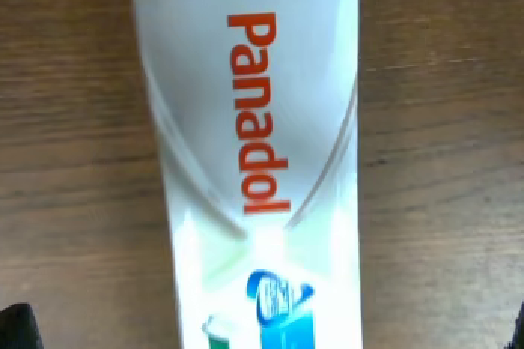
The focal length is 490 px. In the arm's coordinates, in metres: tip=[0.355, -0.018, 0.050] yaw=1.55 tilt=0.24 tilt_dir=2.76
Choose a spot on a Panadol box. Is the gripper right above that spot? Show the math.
Panadol box: pixel (256, 185)
Going straight down, the gripper lands at: (267, 261)
Offset right in the picture ~ -0.003 m
Offset up in the picture ~ 0.020 m
Picture right, in the arm's axes = (cos(yaw), sin(yaw)) = (cos(1.55), sin(1.55)) = (0.021, 1.000)
Picture up, in the arm's axes = (-sin(yaw), cos(yaw)) = (-1.000, 0.021)
Move = offset right * picture right + offset up * picture up = -0.003 * (0.021, 1.000) + 0.020 * (-1.000, 0.021) = (-0.020, -0.003) m
New position = tip + move = (0.355, -0.018) + (-0.020, -0.003) = (0.335, -0.021) m
Distance to move = sqrt((-0.020)**2 + (-0.003)**2) = 0.02022 m
Lined up (within 0.02 m)? 0.02022 >= 0.02, so no
